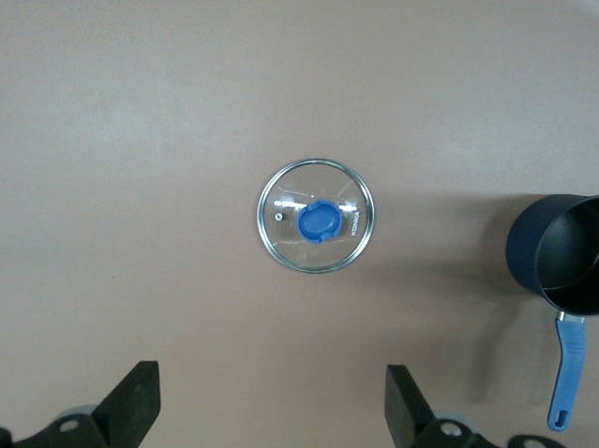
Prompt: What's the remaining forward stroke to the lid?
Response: 37.3 cm

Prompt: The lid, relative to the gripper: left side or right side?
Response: right

